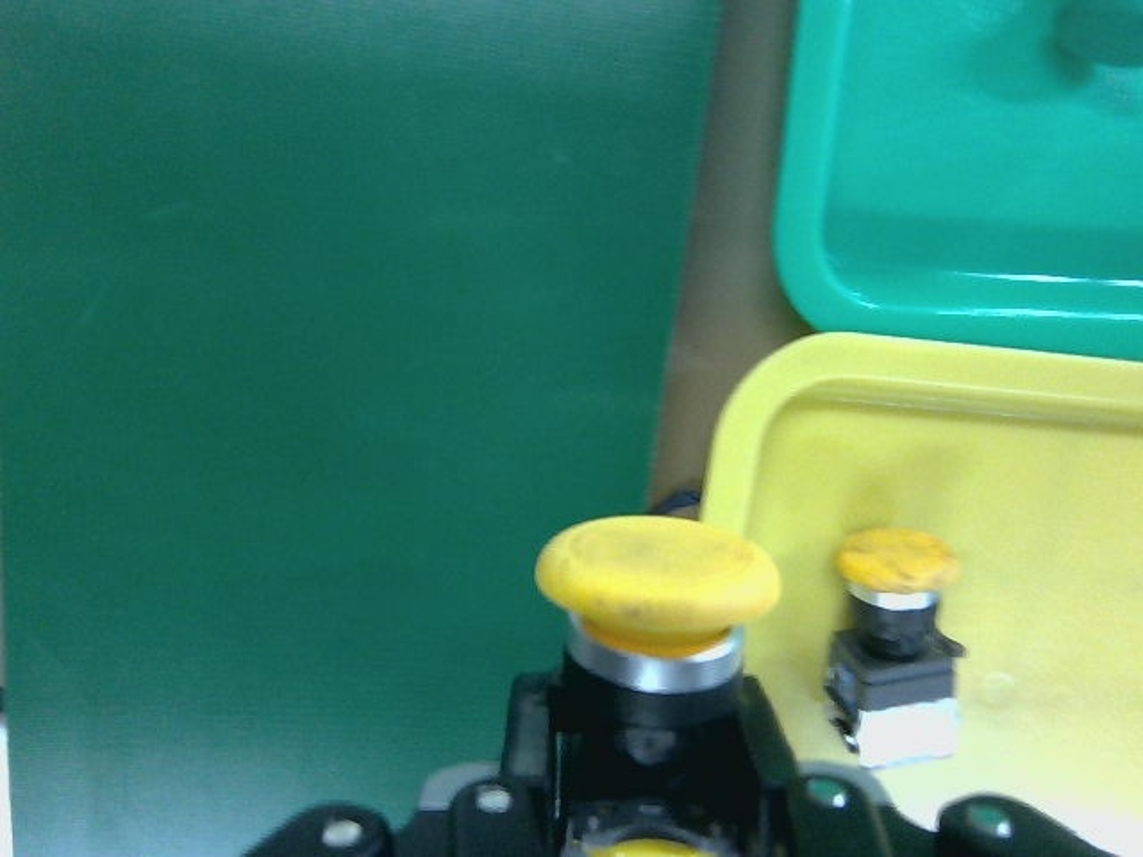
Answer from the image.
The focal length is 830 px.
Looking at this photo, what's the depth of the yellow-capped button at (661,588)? 134 millimeters
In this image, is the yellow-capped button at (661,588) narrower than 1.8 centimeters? no
